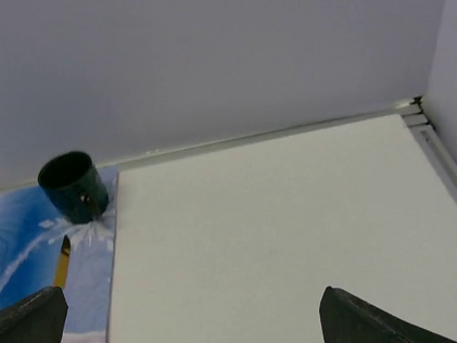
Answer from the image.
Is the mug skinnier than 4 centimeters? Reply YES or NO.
NO
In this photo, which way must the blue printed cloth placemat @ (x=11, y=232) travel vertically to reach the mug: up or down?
up
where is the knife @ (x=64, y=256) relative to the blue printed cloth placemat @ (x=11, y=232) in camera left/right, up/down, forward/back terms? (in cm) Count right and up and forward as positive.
[+10.9, -3.7, -6.5]
